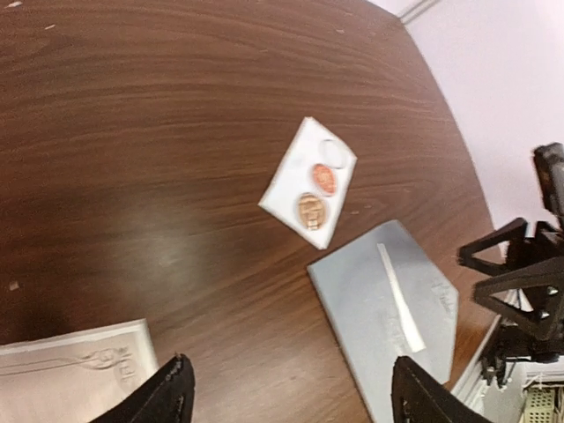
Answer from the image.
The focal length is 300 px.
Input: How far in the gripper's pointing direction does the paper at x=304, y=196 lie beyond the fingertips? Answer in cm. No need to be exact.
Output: 17 centimetres.
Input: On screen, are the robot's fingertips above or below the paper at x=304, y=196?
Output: In the image, the robot's fingertips are below the paper at x=304, y=196.
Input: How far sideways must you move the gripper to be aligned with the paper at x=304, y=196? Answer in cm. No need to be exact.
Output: 1 centimetre right.
